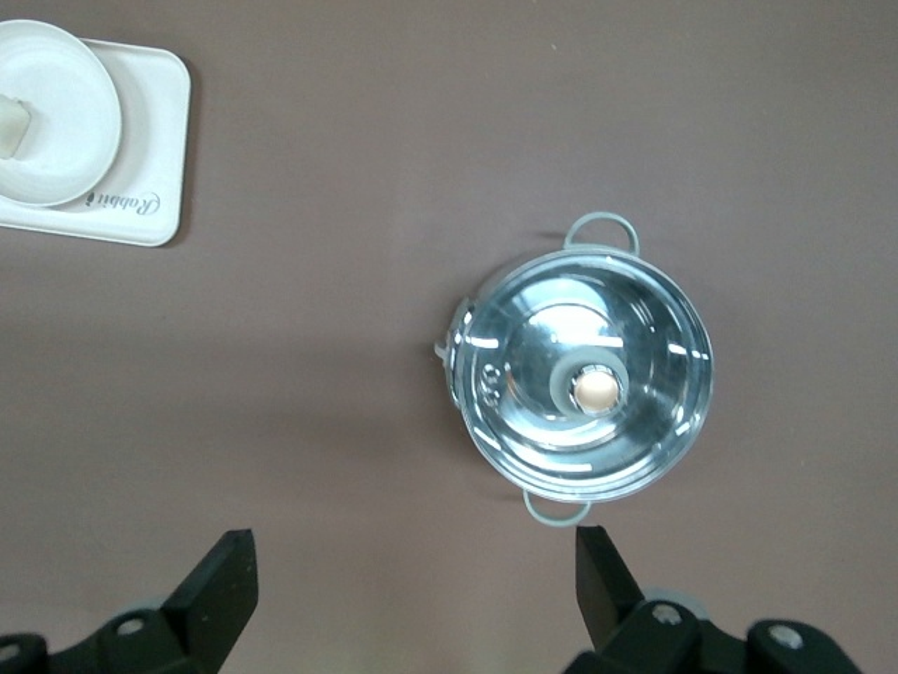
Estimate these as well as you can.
The pot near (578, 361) within 10 centimeters of the fingers' ends? No
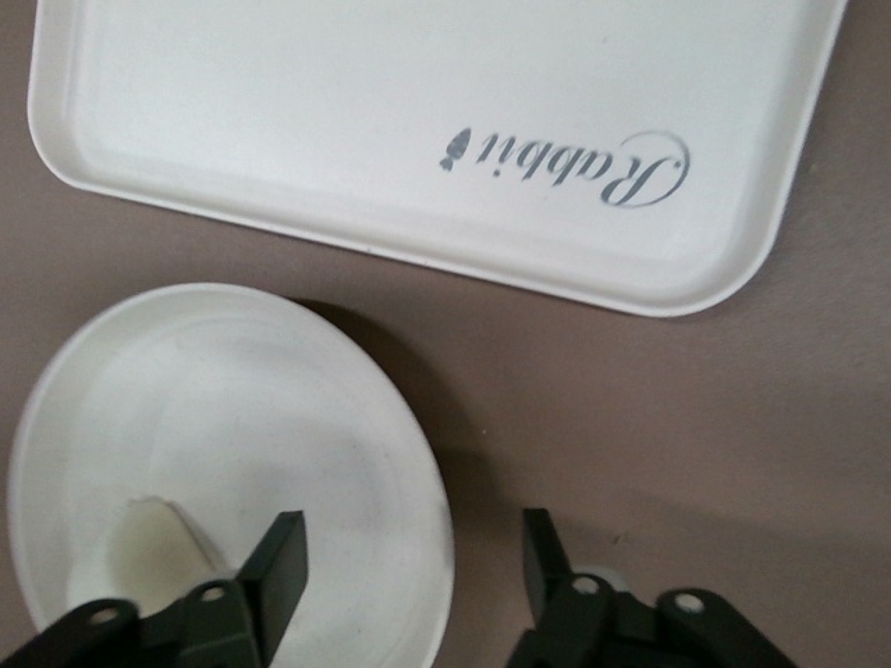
The plate near (209, 397) within 20 centimeters of the fingers' ends? Yes
